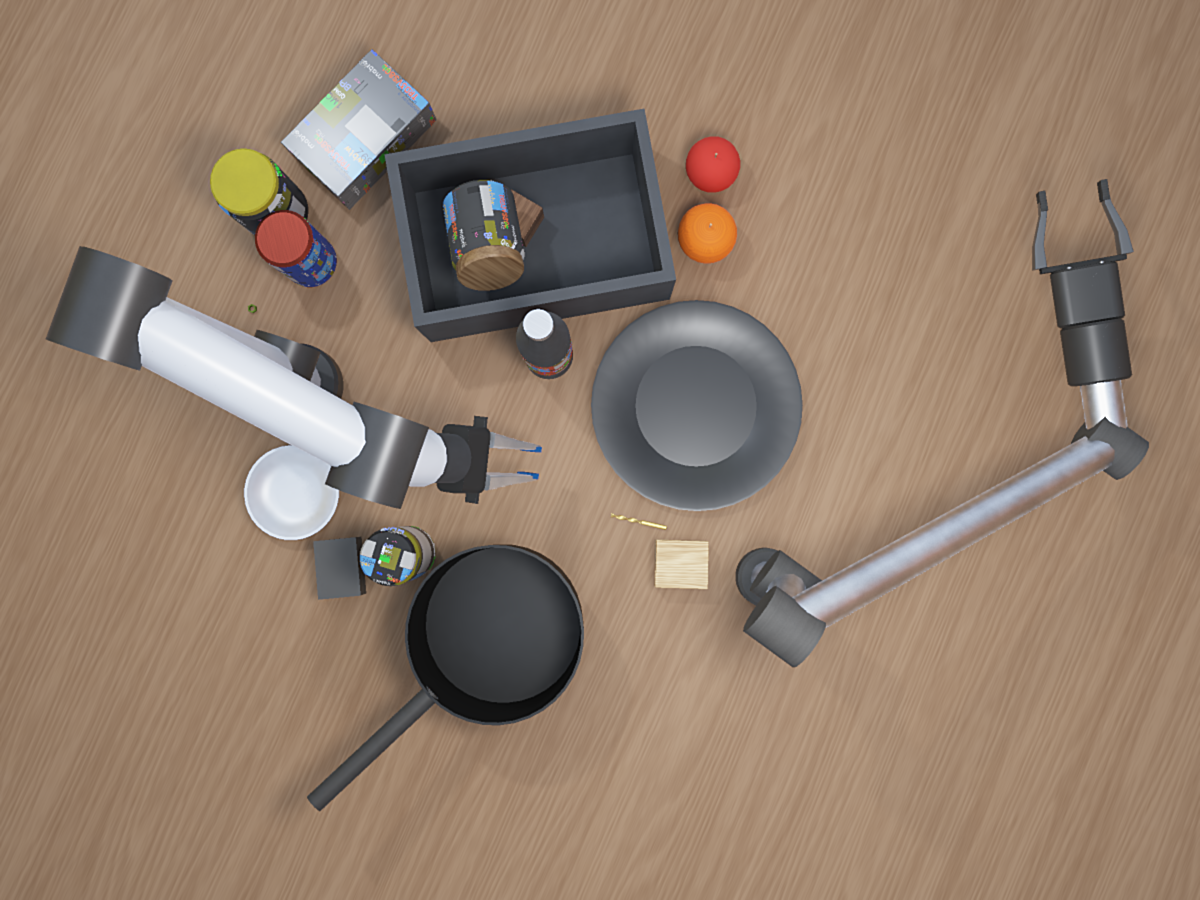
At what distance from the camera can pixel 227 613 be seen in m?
1.35

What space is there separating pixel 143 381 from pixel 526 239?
0.50m

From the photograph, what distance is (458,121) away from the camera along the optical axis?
54.60 inches

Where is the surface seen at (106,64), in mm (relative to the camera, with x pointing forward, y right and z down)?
(1392, -618, -482)

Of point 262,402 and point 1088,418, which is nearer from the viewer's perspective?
point 262,402

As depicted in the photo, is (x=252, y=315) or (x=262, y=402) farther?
(x=252, y=315)

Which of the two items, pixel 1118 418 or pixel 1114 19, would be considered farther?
pixel 1114 19

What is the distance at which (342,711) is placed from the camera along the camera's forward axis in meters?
1.35

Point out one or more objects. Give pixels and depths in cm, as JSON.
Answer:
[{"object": "bottle", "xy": [545, 344], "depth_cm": 118.3}, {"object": "can", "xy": [295, 248], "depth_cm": 125.5}]

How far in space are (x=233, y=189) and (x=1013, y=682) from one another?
1.08 m

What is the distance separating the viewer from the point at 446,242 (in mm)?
1376

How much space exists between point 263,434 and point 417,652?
336 mm

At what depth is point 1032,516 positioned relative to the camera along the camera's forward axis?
135.9 cm

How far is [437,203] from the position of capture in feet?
4.52

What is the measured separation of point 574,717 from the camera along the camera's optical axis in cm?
134.8

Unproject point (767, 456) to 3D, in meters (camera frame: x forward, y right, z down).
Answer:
(1.352, 0.204, 0.008)

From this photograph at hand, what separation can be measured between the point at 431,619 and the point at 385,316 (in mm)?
376

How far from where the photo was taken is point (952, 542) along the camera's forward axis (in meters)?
1.12
